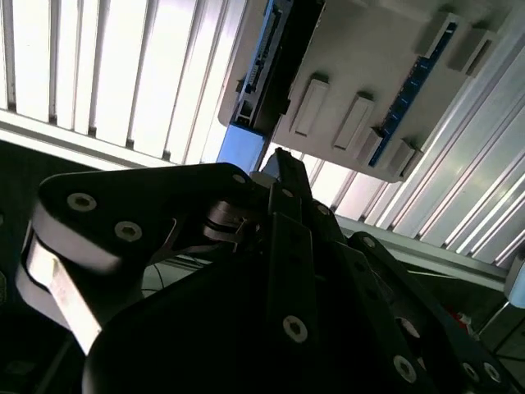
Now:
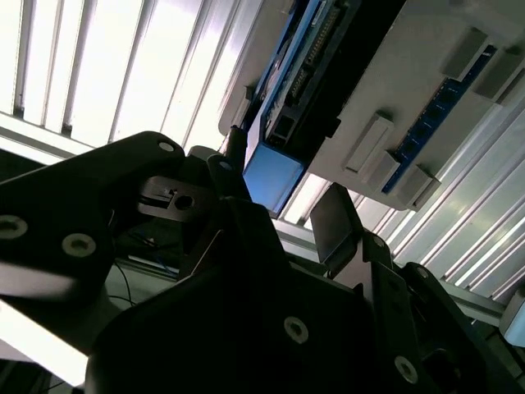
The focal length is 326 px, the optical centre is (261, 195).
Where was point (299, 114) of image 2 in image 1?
[257, 98]
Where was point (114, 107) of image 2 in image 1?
[129, 108]
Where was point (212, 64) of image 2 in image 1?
[208, 63]
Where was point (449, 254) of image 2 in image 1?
[446, 223]
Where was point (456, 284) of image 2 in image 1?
[457, 251]
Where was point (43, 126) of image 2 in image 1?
[73, 130]
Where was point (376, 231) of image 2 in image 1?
[372, 204]
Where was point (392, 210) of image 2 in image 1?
[386, 183]
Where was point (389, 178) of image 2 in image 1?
[374, 152]
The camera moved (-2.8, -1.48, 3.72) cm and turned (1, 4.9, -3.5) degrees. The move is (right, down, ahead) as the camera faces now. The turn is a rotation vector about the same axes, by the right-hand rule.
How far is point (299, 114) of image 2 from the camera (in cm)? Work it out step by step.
Same point in image 1: (257, 98)
Lens distortion: small
Corrected for the turn = (257, 98) rotated by (-1, -4.9, 3.5) degrees = (235, 103)
Disparity in x = 235 − 299 = -64 px
Pixels from centre = 235 − 261 = -26 px
Depth = (focal length × move right − pixels from centre × move ahead) / disparity = (326 × (-2.8) − (-26) × 3.72) / (-64) = (-912.8 − (-96.72)) / (-64) = -816.08 / (-64) = 12.8 cm
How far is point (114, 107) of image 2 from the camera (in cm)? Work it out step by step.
Same point in image 1: (129, 108)
Lens distortion: small
Corrected for the turn = (129, 108) rotated by (-1, -4.9, 3.5) degrees = (102, 102)
Disparity in x = 102 − 114 = -12 px
Pixels from centre = 102 − 261 = -159 px
Depth = (focal length × move right − pixels from centre × move ahead) / disparity = (326 × (-2.8) − (-159) × 3.72) / (-12) = (-912.8 − (-591.48)) / (-12) = -321.32 / (-12) = 26.8 cm
